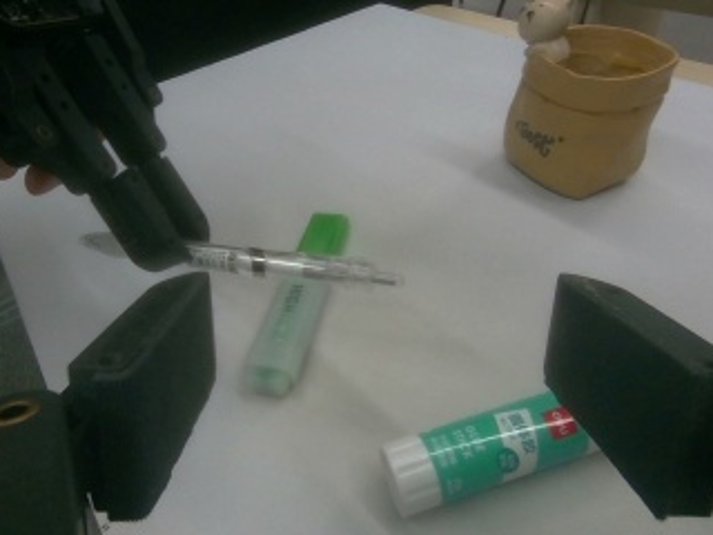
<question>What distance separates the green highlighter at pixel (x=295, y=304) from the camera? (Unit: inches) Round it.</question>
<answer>9 inches</answer>
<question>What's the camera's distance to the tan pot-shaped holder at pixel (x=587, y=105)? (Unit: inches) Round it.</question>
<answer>10 inches</answer>
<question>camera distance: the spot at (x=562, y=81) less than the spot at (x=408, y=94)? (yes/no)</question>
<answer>Yes</answer>
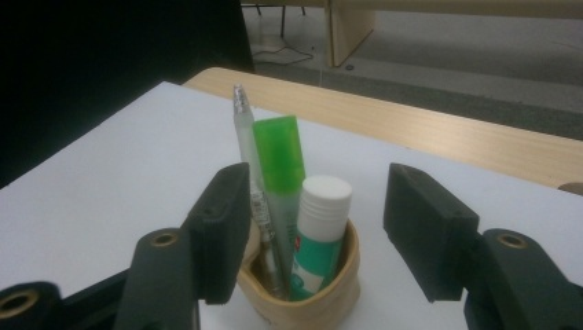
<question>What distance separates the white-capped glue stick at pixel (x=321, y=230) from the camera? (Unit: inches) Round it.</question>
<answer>6 inches</answer>
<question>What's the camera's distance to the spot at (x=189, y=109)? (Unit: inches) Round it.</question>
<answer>16 inches</answer>
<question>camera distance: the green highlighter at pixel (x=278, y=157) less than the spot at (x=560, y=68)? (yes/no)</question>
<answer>Yes</answer>
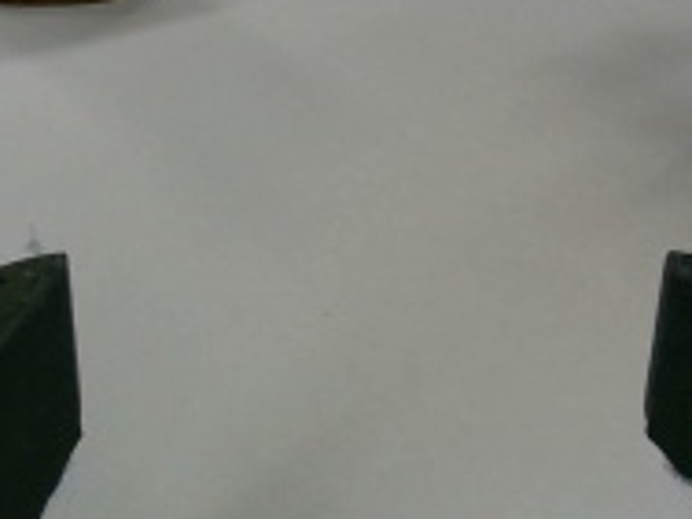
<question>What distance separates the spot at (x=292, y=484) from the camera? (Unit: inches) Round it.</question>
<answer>7 inches</answer>
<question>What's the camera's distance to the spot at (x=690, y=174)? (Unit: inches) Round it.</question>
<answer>12 inches</answer>
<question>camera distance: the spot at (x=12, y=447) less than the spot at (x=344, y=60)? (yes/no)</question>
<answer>Yes</answer>
